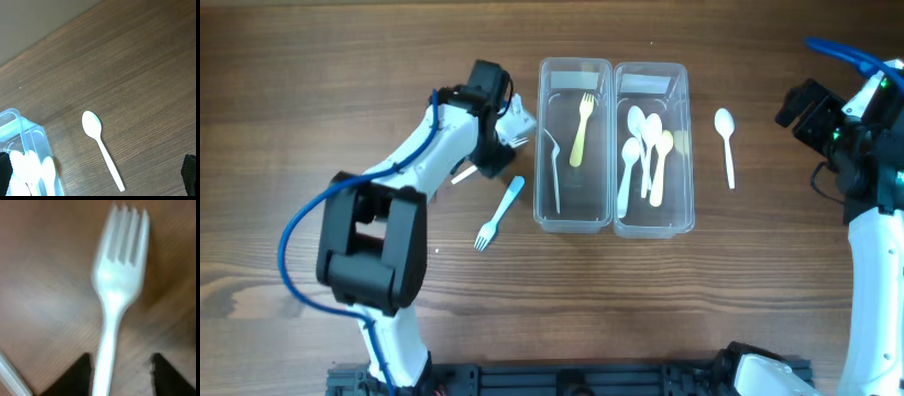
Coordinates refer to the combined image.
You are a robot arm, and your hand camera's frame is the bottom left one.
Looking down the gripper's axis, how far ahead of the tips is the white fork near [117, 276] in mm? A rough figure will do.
23 millimetres.
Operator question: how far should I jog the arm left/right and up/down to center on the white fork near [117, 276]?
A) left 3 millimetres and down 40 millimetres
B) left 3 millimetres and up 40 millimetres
B) left 3 millimetres and up 40 millimetres
